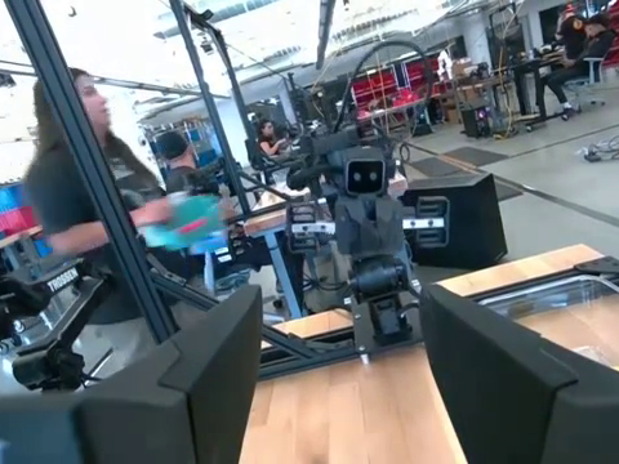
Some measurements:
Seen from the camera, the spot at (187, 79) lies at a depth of 187.8 inches.
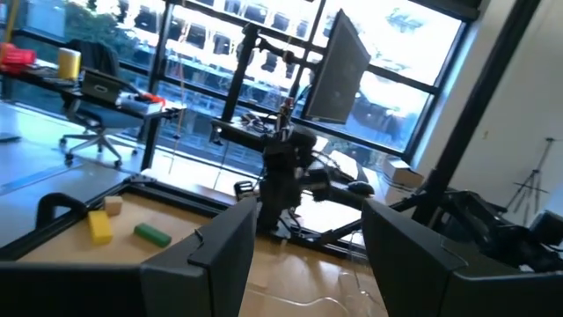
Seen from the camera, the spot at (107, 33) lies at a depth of 127.4 inches.
